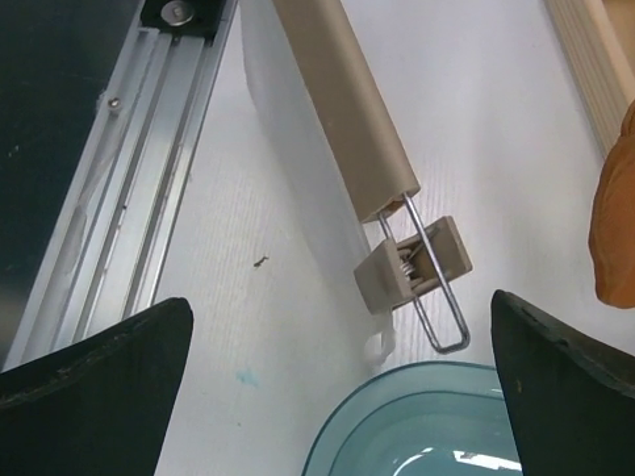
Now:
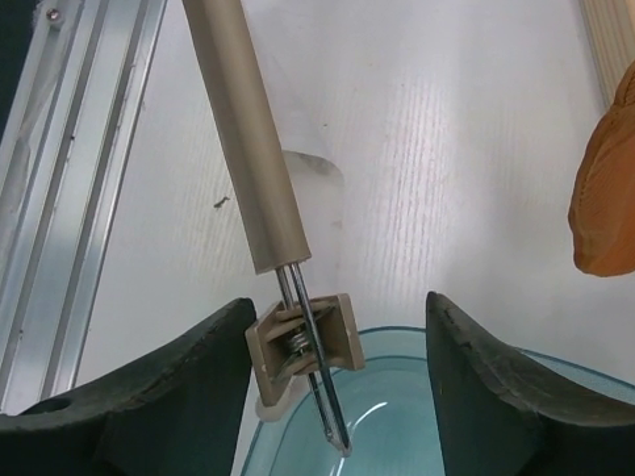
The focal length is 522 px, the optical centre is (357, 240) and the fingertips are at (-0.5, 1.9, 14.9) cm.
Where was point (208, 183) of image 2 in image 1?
[248, 244]
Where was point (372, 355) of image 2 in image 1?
[409, 391]
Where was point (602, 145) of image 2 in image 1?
[614, 169]
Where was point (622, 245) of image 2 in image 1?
out of view
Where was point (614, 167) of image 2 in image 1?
[626, 188]
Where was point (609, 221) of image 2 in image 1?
[626, 245]
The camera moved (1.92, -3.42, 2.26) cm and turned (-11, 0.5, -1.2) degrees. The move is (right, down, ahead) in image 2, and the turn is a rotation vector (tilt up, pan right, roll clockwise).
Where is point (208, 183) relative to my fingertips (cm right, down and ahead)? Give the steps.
In image 1: (248, 244)
Lens distortion: small
Corrected for the turn = (248, 244) rotated by (11, -0.5, 1.2) degrees = (242, 140)
Disparity in y = 140 - 183 = -43 px
Pixels from centre = 140 - 240 = -100 px
Depth = (focal length * move down - pixels from centre * move ahead) / disparity = (522 * (-3.42) - (-100) * 2.26) / (-43) = (-1785.24 - (-226)) / (-43) = -1559.24 / (-43) = 36.3 cm
Right of the camera = (x - centre x) * depth / focal length = (208 - 357) * 36.3 / 522 = -10.4 cm
Down from the camera = (y - centre y) * depth / focal length = (183 - 240) * 36.3 / 522 = -4.0 cm
From the fingertips = (right, down, depth) - fingertips = (-10.4, -4.0, 36.3) - (-0.5, 1.9, 14.9) = (-9.9, -5.9, 21.4) cm
Would the fingertips close on that exact spot? no
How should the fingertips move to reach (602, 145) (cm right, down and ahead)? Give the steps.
In image 1: (614, 169)
Lens distortion: small
Corrected for the turn = (614, 169) rotated by (11, -0.5, 1.2) degrees = (622, 69)
Disparity in y = 69 - 145 = -76 px
Pixels from centre = 69 - 240 = -171 px
Depth = (focal length * move down - pixels from centre * move ahead) / disparity = (522 * (-3.42) - (-171) * 2.26) / (-76) = (-1785.24 - (-386.46)) / (-76) = -1398.78 / (-76) = 18.4 cm
Right of the camera = (x - centre x) * depth / focal length = (602 - 357) * 18.4 / 522 = 8.6 cm
Down from the camera = (y - centre y) * depth / focal length = (145 - 240) * 18.4 / 522 = -3.3 cm
From the fingertips = (right, down, depth) - fingertips = (8.6, -3.3, 18.4) - (-0.5, 1.9, 14.9) = (9.1, -5.2, 3.5) cm
Would the fingertips close on that exact spot? no
